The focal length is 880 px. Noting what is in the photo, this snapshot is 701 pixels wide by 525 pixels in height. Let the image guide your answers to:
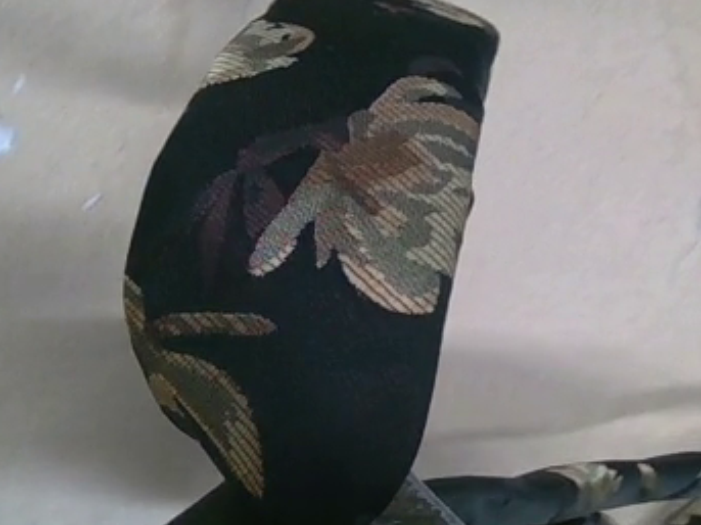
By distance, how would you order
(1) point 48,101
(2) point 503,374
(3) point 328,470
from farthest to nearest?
(2) point 503,374, (1) point 48,101, (3) point 328,470

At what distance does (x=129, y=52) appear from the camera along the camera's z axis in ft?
0.661

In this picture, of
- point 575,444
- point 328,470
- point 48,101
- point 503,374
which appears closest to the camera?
point 328,470

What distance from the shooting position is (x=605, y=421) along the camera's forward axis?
30.2 centimetres

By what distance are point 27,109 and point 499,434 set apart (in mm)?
165

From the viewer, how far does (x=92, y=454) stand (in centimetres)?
19.6

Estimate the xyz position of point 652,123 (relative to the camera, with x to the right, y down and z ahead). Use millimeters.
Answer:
(111, -51, 318)

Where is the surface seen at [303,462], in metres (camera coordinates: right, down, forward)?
(-0.005, 0.021, 0.093)

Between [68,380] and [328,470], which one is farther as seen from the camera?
[68,380]

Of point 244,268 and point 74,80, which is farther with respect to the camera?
point 74,80

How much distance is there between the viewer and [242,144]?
0.100 m

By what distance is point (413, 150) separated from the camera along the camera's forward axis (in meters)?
0.096

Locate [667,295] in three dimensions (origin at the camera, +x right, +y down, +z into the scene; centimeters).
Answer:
(11.8, 1.2, 32.3)

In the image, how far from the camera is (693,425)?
333 mm

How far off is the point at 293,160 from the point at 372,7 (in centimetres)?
2.2

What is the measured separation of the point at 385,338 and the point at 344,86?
0.029 m

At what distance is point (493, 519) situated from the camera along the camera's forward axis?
25.0cm

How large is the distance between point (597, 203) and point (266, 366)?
229mm

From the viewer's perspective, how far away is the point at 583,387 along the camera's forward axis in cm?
29.5

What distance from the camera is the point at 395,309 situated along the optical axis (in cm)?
9.2

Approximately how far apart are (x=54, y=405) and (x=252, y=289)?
114 mm

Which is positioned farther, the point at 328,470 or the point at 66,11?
the point at 66,11

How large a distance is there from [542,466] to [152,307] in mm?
210
